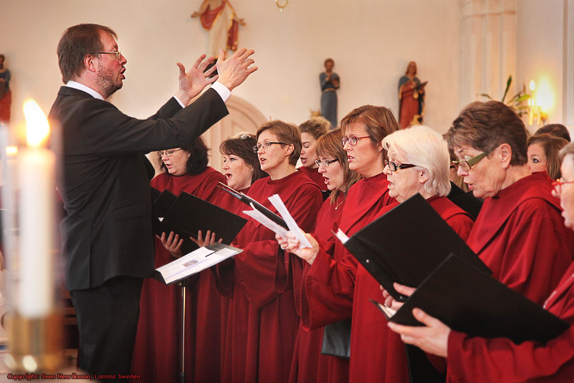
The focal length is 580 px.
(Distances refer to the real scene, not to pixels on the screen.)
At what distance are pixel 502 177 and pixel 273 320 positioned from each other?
2133 mm

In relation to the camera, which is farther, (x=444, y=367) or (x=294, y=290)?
(x=294, y=290)

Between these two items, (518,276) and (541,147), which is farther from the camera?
(541,147)

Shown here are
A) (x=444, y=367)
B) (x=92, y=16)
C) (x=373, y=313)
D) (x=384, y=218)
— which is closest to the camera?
(x=384, y=218)

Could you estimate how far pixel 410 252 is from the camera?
6.55ft

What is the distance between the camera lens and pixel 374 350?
2826mm

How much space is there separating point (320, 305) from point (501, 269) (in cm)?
106

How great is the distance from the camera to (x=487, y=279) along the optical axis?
1.65m

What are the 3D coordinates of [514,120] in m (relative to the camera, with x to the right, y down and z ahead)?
(0.94, -0.30, 2.42)

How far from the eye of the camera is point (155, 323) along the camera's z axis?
4.88m

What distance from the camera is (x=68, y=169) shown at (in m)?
2.92

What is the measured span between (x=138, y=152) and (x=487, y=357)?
1939 millimetres

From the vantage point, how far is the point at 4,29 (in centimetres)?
1145

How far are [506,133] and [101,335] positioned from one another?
2.12 metres

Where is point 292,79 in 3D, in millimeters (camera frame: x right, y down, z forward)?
(120, -2472, 12883)

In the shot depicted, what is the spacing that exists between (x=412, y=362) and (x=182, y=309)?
241 cm

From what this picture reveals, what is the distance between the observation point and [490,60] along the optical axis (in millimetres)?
12812

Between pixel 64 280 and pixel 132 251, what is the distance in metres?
0.41

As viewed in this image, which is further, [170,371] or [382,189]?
[170,371]

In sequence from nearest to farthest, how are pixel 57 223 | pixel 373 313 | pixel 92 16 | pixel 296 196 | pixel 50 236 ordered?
1. pixel 50 236
2. pixel 373 313
3. pixel 57 223
4. pixel 296 196
5. pixel 92 16

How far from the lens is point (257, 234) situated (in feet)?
14.3

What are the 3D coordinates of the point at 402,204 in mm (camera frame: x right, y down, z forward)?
(390, 44, 1963)

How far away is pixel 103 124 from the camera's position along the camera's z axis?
9.55ft
